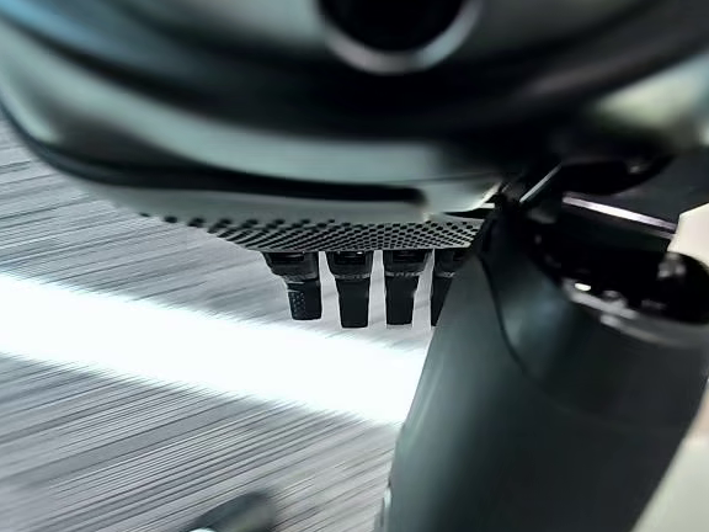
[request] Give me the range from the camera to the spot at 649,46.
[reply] 49mm.
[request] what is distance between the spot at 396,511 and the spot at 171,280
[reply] 496mm.
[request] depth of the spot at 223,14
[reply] 49mm.
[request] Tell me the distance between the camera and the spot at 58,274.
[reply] 490mm.
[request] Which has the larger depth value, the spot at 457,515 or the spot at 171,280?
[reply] The spot at 171,280.
